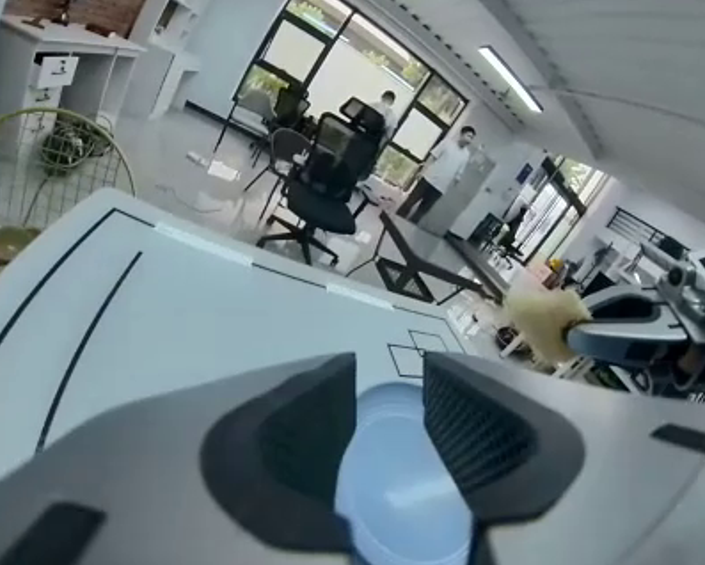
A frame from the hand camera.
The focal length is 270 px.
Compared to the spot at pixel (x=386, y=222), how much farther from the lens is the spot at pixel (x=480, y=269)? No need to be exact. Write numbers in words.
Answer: two hundred thirty-six centimetres
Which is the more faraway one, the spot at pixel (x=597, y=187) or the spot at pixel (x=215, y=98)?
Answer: the spot at pixel (x=597, y=187)
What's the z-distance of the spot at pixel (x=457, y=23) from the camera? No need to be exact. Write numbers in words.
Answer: two hundred twenty-nine centimetres
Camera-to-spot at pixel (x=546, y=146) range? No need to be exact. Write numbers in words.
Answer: three hundred forty-eight centimetres
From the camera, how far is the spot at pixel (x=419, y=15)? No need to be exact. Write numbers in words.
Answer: two hundred fifty-seven centimetres
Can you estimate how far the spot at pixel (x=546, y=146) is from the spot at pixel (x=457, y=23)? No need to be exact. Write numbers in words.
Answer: two hundred fifty-seven centimetres
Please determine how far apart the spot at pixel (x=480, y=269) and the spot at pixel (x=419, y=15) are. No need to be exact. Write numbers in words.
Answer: four hundred nine centimetres
